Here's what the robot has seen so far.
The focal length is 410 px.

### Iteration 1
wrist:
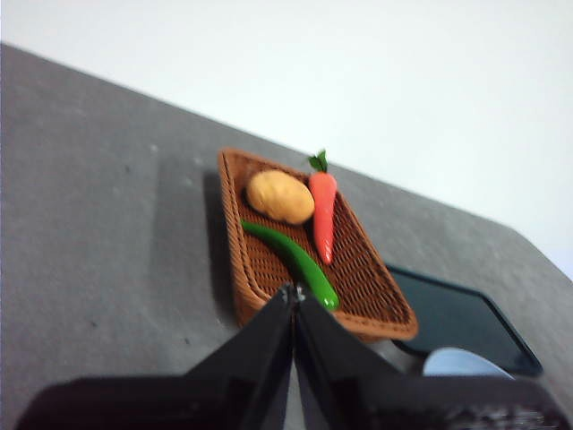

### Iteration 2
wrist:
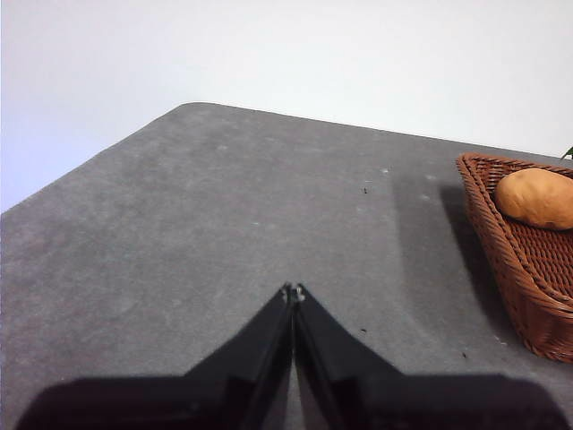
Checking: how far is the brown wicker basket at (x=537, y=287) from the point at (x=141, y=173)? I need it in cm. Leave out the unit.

40.4

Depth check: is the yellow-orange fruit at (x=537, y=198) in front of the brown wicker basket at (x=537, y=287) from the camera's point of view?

No.

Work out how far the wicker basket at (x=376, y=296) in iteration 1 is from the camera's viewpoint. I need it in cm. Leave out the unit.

44.5

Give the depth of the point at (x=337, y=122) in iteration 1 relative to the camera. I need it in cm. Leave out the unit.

83.9

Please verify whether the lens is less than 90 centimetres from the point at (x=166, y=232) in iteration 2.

Yes.

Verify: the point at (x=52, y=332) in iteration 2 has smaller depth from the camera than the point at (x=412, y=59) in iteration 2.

Yes.

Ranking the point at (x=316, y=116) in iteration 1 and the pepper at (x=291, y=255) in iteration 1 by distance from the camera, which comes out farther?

point at (x=316, y=116) in iteration 1

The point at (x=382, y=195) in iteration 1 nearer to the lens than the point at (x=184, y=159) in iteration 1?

No.

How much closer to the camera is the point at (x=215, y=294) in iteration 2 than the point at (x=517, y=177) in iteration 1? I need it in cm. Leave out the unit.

73.2

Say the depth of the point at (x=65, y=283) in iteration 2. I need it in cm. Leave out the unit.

30.2

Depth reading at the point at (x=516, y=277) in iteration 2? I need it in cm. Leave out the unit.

28.1

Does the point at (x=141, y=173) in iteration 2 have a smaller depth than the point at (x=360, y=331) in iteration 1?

No.

